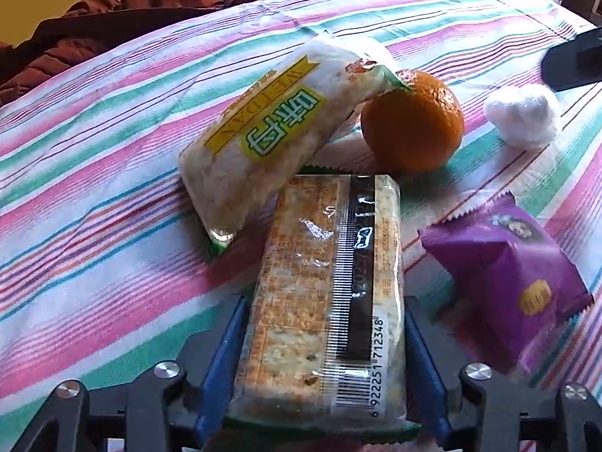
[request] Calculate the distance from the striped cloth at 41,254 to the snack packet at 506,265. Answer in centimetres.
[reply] 20.4 cm
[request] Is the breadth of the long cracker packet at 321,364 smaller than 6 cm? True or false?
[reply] true
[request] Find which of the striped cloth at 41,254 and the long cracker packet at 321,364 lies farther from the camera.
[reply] the striped cloth
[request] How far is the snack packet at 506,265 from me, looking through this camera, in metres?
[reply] 0.106 m
